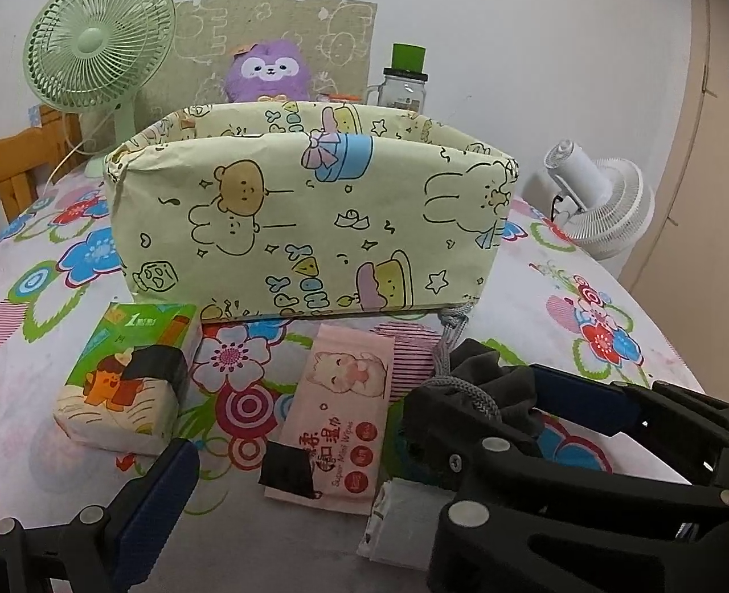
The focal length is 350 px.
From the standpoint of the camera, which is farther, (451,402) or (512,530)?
(451,402)

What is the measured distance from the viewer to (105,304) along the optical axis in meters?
0.181

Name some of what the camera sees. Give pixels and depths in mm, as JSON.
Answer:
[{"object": "green tissue pack", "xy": [126, 380], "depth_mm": 115}]

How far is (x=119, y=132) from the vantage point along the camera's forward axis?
408 mm

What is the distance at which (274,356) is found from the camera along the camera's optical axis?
0.550ft

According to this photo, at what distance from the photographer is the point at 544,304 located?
0.793 ft

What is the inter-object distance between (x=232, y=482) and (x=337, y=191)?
0.125 m

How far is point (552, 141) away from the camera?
756mm

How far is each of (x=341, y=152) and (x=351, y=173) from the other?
0.034ft

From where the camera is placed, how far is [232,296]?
16.4 cm

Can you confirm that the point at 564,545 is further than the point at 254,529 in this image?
No

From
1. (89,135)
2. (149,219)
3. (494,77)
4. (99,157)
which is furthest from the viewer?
(494,77)

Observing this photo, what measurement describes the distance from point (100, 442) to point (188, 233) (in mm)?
97

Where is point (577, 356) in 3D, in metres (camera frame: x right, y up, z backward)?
(0.144, -0.035, -0.201)

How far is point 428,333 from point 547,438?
0.088 meters

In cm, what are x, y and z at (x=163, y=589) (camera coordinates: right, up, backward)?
(-6.7, -9.7, -7.2)

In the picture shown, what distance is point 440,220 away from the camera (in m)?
0.167

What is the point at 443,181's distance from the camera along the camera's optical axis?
0.152 meters
